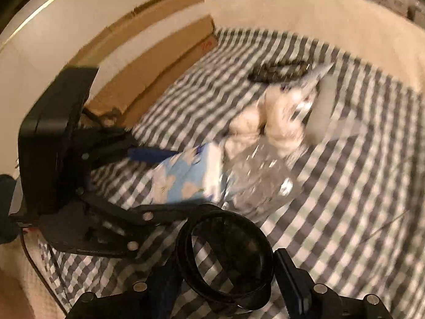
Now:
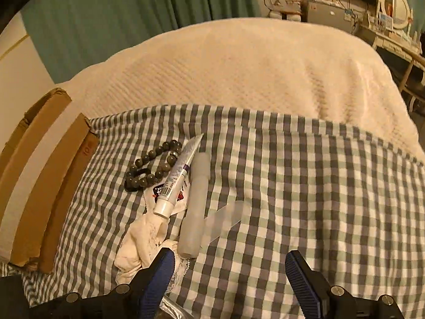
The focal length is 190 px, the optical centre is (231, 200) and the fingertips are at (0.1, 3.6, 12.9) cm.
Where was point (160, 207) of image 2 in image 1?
[293, 94]
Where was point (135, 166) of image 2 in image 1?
[264, 65]
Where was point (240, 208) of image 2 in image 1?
[358, 125]
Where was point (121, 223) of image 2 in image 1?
[239, 102]
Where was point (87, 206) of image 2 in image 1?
[196, 85]
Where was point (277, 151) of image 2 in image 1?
[389, 101]
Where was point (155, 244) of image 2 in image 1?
[285, 116]
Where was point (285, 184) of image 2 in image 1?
[392, 128]
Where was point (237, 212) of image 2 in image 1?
[356, 127]
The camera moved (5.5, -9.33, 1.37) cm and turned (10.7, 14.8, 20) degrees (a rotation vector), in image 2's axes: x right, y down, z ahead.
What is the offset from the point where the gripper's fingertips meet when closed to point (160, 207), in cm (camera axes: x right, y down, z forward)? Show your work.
In image 1: (293, 94)
Lens distortion: too large to triangulate
Depth by eye ≈ 18.7 cm
Right of the camera ≈ -7.3 cm
Down from the camera ≈ 0.8 cm
Offset = (right, down, depth) − fingertips = (-7.3, 0.8, 18.7) − (0.1, 3.6, 12.9) = (-7.4, -2.8, 5.8) cm
Between the fingers? no
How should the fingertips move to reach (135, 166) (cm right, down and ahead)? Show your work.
In image 1: (264, 65)
Lens distortion: too large to triangulate
Depth by eye ≈ 22.4 cm
Right of the camera ≈ -12.6 cm
Down from the camera ≈ -4.5 cm
Offset = (right, down, depth) − fingertips = (-12.6, -4.5, 22.4) − (0.1, 3.6, 12.9) = (-12.7, -8.1, 9.5) cm
Between the fingers? no
